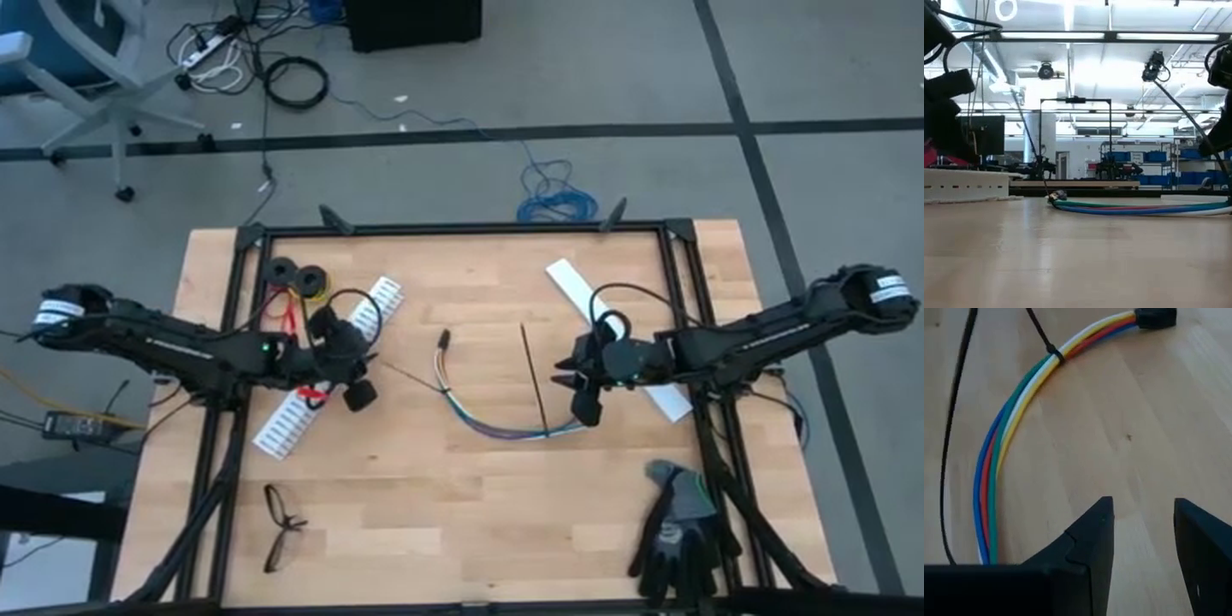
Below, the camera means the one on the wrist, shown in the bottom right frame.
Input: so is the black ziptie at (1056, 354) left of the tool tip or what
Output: Yes
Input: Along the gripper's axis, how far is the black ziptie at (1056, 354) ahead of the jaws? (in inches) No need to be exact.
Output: 7
